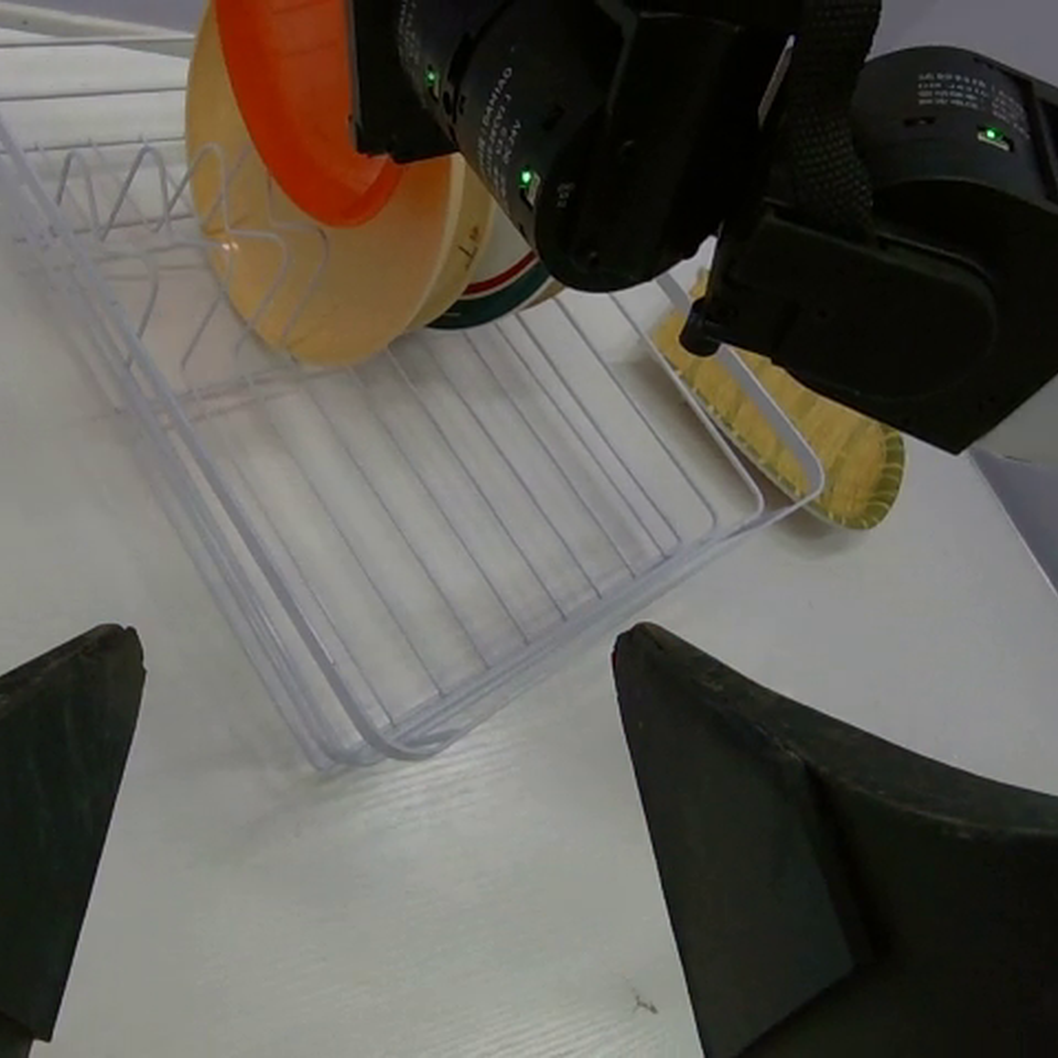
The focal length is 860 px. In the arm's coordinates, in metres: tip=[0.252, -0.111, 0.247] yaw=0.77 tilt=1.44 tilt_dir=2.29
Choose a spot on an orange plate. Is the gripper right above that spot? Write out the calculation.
Orange plate: at (285, 45)
Spot straight below the gripper: (167, 873)
Offset right in the image ≈ -0.015 m (measured parallel to the ground, though from here the point appears right of the landing spot)
Offset up in the image ≈ 0.329 m
Image right, in the arm's axes = (cos(yaw), sin(yaw)) = (cos(0.77), sin(0.77)) = (0.718, 0.696)
Image up, in the arm's axes = (-sin(yaw), cos(yaw)) = (-0.696, 0.718)
Move = offset right · image right + offset up · image up = -0.015 · (0.718, 0.696) + 0.329 · (-0.696, 0.718) = (-0.240, 0.226) m
Goal = tip + move = (0.252, -0.111) + (-0.240, 0.226) = (0.012, 0.115) m
Length of the move = √((-0.240)² + 0.226²) = 0.330 m
Lined up (within 0.02 m)? 0.330 ≥ 0.02, so no
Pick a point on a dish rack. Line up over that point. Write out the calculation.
Dish rack: at (413, 523)
Spot straight below the gripper: (167, 873)
Offset right in the image ≈ 0.107 m
Offset up in the image ≈ 0.188 m
Image right, in the arm's axes = (cos(yaw), sin(yaw)) = (cos(0.77), sin(0.77)) = (0.718, 0.696)
Image up, in the arm's axes = (-sin(yaw), cos(yaw)) = (-0.696, 0.718)
Move = offset right · image right + offset up · image up = 0.107 · (0.718, 0.696) + 0.188 · (-0.696, 0.718) = (-0.054, 0.209) m
Goal = tip + move = (0.252, -0.111) + (-0.054, 0.209) = (0.198, 0.098) m
Length of the move = √((-0.054)² + 0.209²) = 0.216 m
Lined up before moving (within 0.02 m)? 0.216 ≥ 0.02, so no
